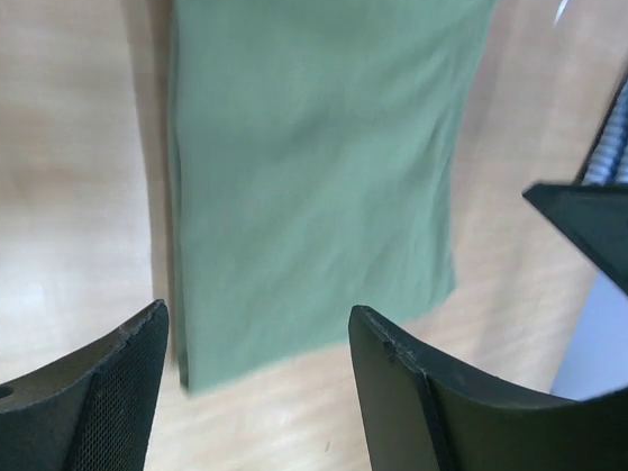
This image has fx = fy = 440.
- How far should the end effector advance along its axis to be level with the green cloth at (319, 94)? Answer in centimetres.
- 13.6 centimetres
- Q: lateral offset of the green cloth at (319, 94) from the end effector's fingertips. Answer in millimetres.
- Right: 30 millimetres
